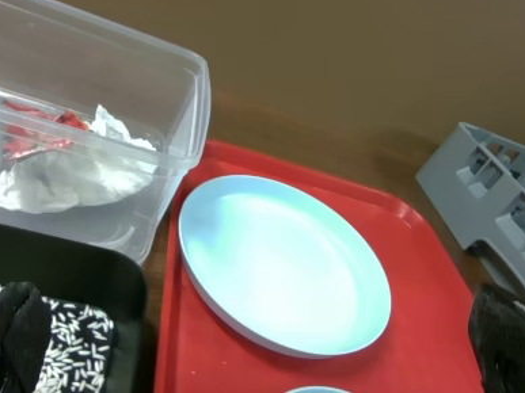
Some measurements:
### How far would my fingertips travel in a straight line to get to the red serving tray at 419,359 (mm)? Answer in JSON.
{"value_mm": 306}

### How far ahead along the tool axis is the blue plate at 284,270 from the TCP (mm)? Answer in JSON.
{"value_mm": 212}

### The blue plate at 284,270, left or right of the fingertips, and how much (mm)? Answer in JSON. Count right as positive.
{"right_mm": 20}

